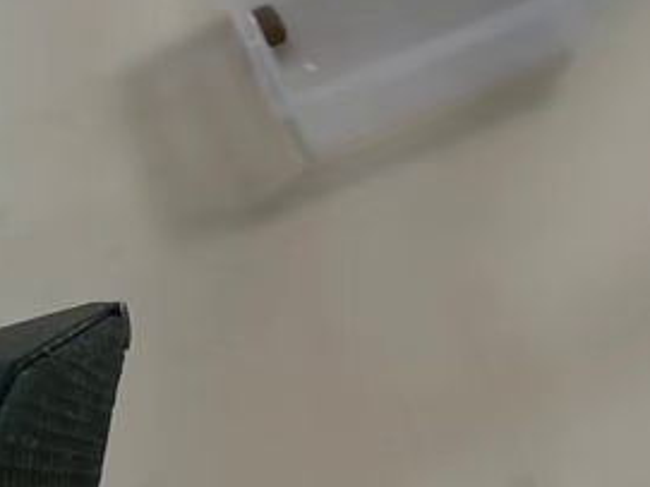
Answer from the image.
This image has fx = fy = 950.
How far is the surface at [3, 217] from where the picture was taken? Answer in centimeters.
30.7
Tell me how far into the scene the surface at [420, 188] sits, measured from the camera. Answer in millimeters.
261
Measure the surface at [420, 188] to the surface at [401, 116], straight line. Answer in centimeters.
3.0
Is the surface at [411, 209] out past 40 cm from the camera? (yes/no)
no
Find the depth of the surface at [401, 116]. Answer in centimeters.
28.1
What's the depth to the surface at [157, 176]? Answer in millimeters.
299
